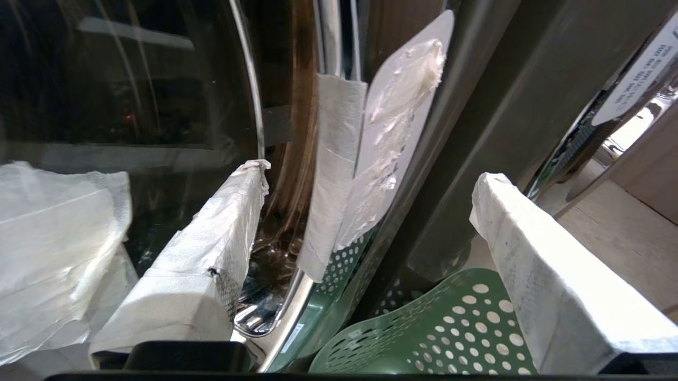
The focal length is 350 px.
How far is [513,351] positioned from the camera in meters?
0.431

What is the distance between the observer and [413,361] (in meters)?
0.532

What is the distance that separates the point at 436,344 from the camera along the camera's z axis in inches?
19.71
